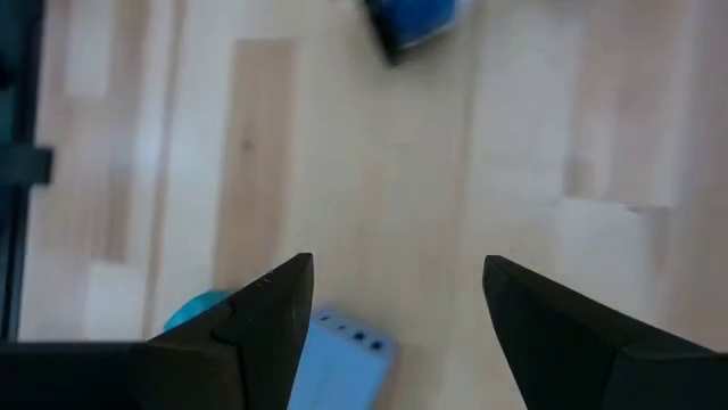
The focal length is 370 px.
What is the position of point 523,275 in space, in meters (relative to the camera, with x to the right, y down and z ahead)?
(0.039, 0.017, 0.090)

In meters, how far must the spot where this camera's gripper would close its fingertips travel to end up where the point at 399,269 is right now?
0.077

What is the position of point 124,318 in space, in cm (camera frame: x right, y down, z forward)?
(-14.6, 6.8, 22.2)

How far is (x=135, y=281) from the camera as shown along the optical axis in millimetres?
221

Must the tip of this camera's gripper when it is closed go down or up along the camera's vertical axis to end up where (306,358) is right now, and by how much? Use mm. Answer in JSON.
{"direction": "down", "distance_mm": 51}

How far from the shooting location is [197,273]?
211mm

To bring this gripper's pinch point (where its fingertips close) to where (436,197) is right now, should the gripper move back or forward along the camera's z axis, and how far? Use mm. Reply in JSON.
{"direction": "forward", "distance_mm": 71}

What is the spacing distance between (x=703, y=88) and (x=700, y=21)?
1.12 inches

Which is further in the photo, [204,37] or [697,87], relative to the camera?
[204,37]

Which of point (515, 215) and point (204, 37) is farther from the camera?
point (204, 37)

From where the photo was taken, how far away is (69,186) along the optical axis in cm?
23.3

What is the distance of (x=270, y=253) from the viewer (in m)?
0.200

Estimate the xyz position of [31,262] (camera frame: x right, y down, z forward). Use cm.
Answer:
(-21.9, 3.7, 24.0)

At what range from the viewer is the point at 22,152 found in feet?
0.766

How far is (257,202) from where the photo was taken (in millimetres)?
202

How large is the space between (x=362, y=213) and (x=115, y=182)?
0.157m

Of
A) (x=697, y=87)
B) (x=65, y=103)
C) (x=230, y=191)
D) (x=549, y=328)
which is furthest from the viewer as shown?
(x=65, y=103)

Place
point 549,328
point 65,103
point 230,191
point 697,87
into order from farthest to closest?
point 65,103 > point 230,191 > point 697,87 > point 549,328

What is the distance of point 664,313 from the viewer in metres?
0.158

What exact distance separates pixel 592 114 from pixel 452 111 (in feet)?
0.203

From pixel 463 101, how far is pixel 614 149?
0.229 feet

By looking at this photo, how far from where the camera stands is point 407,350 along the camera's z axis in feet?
0.600

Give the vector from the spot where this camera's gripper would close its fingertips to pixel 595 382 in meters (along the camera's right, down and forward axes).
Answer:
(0.028, 0.011, -0.048)

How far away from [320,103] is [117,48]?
13.9cm

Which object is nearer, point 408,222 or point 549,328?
point 549,328

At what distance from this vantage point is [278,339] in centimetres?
7.6

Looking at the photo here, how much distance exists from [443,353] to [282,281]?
123mm
